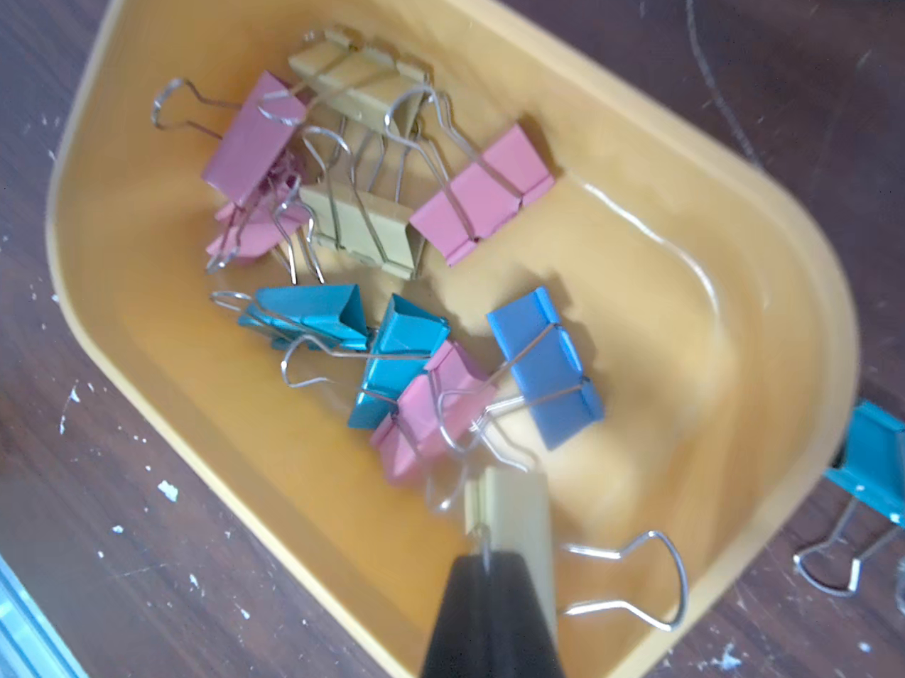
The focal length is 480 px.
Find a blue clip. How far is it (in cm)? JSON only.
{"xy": [528, 331], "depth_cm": 18.3}
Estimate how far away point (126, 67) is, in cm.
17.4
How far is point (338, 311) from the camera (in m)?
0.197
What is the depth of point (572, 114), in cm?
13.7
